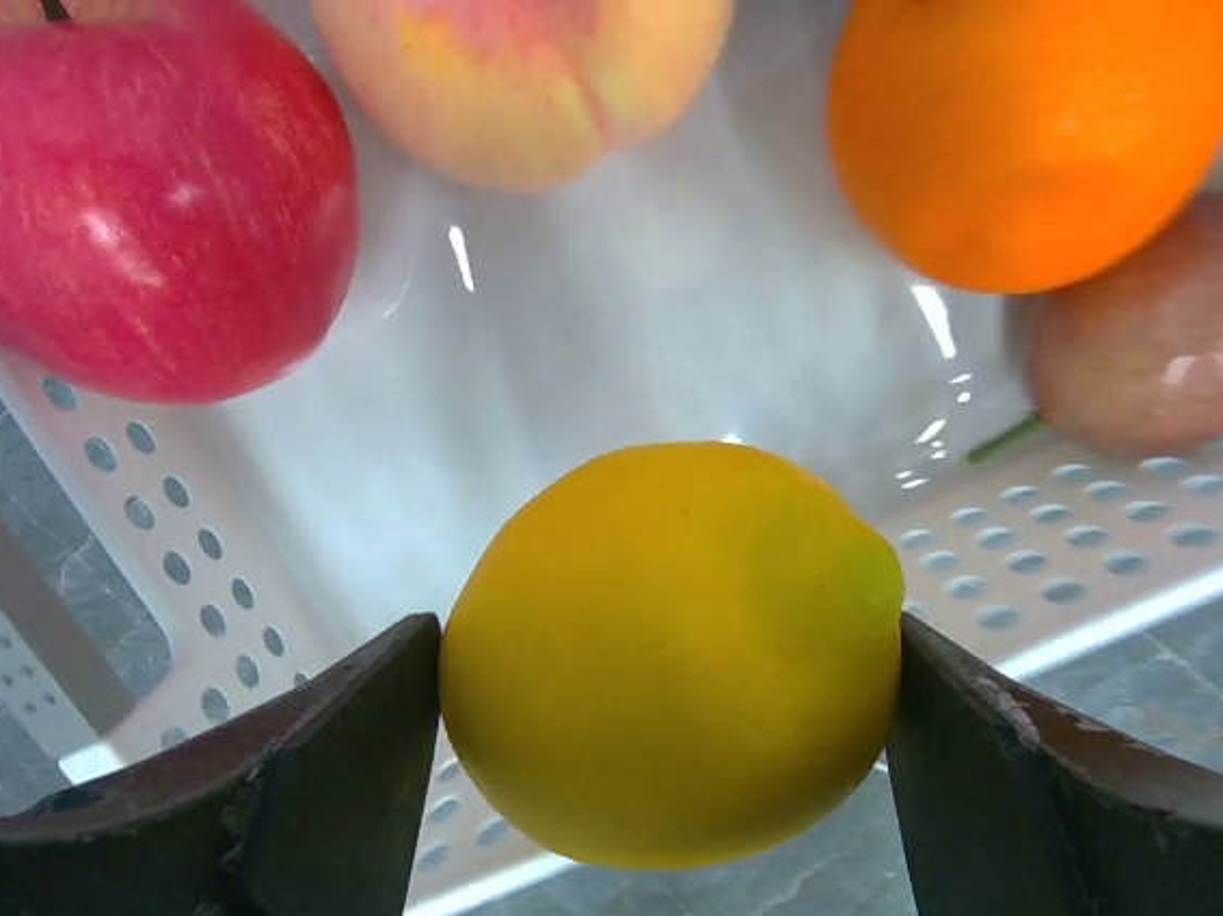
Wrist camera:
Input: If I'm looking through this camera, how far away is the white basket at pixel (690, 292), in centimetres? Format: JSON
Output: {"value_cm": 21.7}
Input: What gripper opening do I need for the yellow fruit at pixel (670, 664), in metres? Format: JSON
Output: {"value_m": 0.069}
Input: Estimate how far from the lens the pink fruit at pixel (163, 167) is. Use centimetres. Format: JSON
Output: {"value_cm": 13.3}
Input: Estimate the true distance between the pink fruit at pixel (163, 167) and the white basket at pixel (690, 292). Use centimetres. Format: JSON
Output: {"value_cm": 12.0}
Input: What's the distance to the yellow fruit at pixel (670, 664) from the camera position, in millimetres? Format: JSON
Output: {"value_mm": 114}
